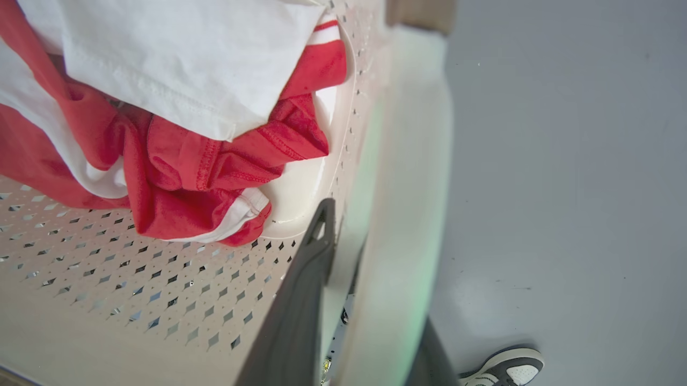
**What's the depth of the point at 185,100 in this frame (centimeters)? Number only.**
17.1

**What is the depth value of the point at 114,72 (centimeters)? Number only.**
15.3

**Determine whether the point at 116,70 is positioned at a distance of less than 30 centimetres from the camera. Reply YES or NO.**
YES

**How far from the camera would you say the point at 289,148 is (centimeters)? Number only.**
21.3

**The point at 173,110 or the point at 260,158: which one is nearer the camera?**
point at 173,110

**What distance separates the point at 130,23 from the camera (centimeters)? Number only.**
14.4

**Distance, the point at 116,70 to the point at 289,148 (centimeters)? Number only.**
11.6

